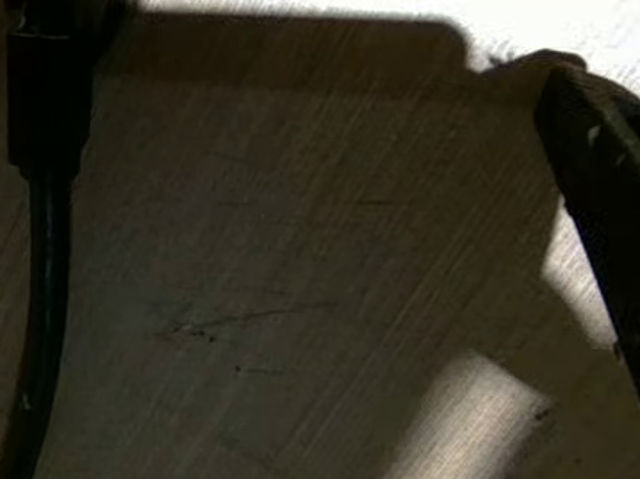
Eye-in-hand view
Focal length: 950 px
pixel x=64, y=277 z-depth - 0.13 m
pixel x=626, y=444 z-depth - 0.16 m
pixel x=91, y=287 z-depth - 0.14 m
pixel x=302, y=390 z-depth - 0.15 m
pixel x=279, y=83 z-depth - 0.12 m
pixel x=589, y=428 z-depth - 0.16 m
